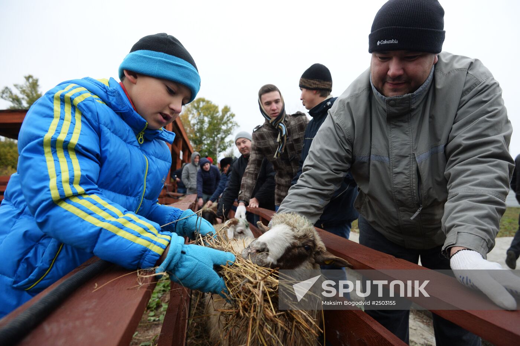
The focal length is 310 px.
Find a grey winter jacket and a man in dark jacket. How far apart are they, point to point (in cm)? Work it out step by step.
Grey winter jacket: pixel (417, 158), depth ≈ 106.2 cm
Man in dark jacket: pixel (318, 114), depth ≈ 181.9 cm
Gap across the image ≈ 35.8 cm
Depth gap = 181.9 − 106.2 = 75.7 cm
Total distance = √(gap across the image² + depth gap²) = √(35.8² + 75.7²) = 83.7 cm
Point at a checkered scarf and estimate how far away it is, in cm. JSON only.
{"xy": [277, 126], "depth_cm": 215.4}
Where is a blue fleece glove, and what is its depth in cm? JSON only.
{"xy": [195, 265], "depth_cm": 73.0}
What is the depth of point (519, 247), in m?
2.609
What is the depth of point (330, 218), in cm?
169.7
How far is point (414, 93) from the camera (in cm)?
105.6
